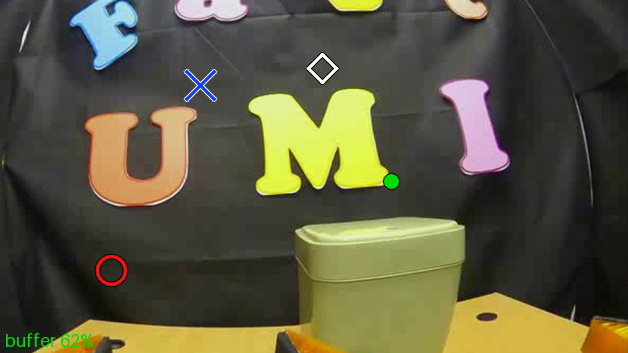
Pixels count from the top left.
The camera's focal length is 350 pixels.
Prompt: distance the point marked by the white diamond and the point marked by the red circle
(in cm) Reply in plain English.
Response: About 82.3 cm apart.

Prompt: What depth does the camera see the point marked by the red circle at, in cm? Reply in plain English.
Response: The point marked by the red circle sits about 69.4 cm away.

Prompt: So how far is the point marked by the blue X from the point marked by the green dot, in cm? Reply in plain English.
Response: approx 56.5 cm

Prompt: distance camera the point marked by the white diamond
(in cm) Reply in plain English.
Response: 89.4 cm, roughly.

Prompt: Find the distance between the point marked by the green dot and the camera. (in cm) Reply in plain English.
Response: Roughly 85.0 cm.

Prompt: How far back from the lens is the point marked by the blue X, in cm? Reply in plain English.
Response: Its depth is about 83.2 cm.

